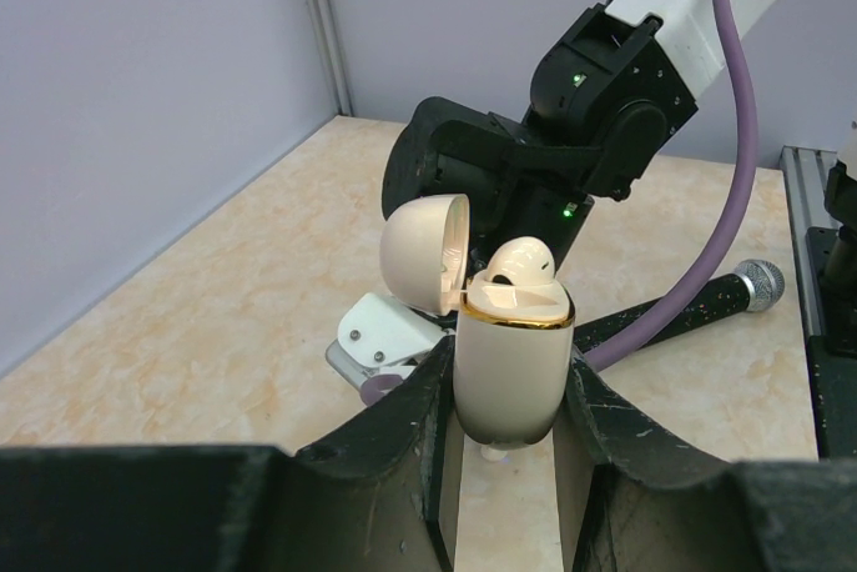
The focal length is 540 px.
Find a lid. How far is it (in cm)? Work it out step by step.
Pixel: (426, 229)
Opposite edges: (424, 197), (424, 310)
Apparent size = 310 − 197 = 113 px
Physical size ≈ 2.1 cm
Distance from the camera = focal length × physical size / apparent size = 540 × 2.1 / 113 = 10.0 cm
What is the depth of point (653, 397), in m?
0.461
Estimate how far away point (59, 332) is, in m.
0.543
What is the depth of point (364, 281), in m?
0.585
